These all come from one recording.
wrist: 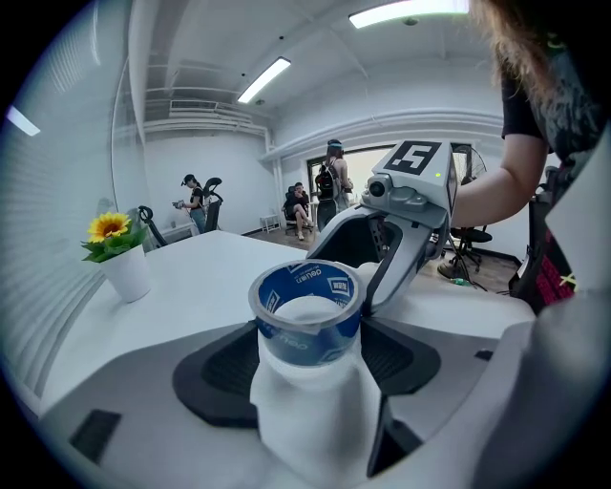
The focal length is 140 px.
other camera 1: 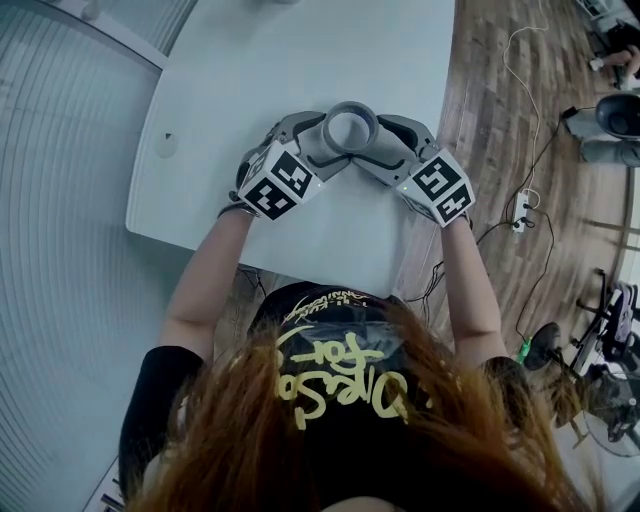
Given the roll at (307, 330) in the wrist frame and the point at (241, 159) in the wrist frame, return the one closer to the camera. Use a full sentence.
Depth-wise, of the roll at (307, 330) in the wrist frame and the point at (241, 159) in the wrist frame, the nearer is the roll at (307, 330) in the wrist frame.
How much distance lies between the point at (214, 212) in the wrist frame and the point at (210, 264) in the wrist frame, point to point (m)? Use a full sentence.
The estimated distance from the point at (210, 264) in the wrist frame to the point at (214, 212) in the wrist frame is 1.010m.
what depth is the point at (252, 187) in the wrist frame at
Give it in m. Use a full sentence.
From the look of it, the point at (252, 187) in the wrist frame is 3.557m from the camera.
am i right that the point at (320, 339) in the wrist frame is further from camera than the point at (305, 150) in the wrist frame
no
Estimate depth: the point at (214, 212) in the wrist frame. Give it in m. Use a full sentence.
Looking through the camera, the point at (214, 212) in the wrist frame is about 1.100m away.
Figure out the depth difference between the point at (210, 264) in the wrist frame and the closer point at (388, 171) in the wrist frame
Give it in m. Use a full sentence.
The depth of the point at (210, 264) in the wrist frame exceeds that of the point at (388, 171) in the wrist frame by 0.187m.
